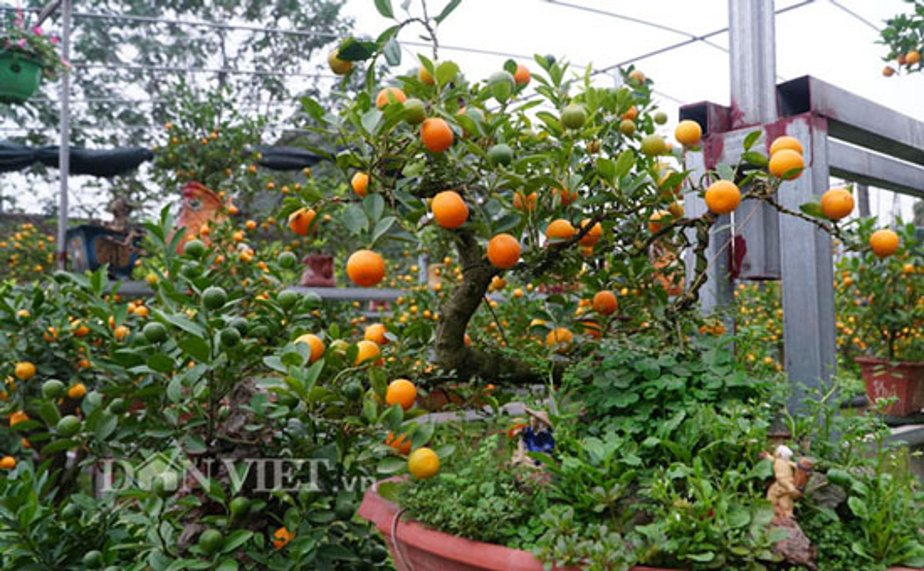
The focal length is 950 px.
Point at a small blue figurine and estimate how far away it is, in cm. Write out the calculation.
Pixel: (535, 437)
Edges: (523, 464), (545, 412)
Apparent size = sqrt((545 - 523)^2 + (464 - 412)^2) = 56 px
Physical size: about 5.8 cm
Depth = focal length * physical size / apparent size = 950 * 5.8 / 56 = 98.4 cm
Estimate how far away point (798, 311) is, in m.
0.998
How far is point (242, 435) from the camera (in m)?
0.919
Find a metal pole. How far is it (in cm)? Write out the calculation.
Pixel: (808, 272)
Edges: (802, 407), (805, 118)
Apparent size = sqrt((805 - 802)^2 + (407 - 118)^2) = 289 px
Physical size: about 30.3 cm
Depth = focal length * physical size / apparent size = 950 * 30.3 / 289 = 99.6 cm
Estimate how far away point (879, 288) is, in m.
2.029
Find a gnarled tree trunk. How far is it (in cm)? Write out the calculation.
Pixel: (464, 314)
Edges: (456, 234), (486, 378)
Apparent size = sqrt((486 - 456)^2 + (378 - 234)^2) = 147 px
Physical size: about 15.9 cm
Depth = focal length * physical size / apparent size = 950 * 15.9 / 147 = 102.8 cm
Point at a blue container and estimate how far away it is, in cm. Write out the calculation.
Pixel: (99, 251)
Edges: (68, 242), (135, 259)
Apparent size = sqrt((135 - 68)^2 + (259 - 242)^2) = 69 px
Physical size: about 21.6 cm
Depth = focal length * physical size / apparent size = 950 * 21.6 / 69 = 297.4 cm
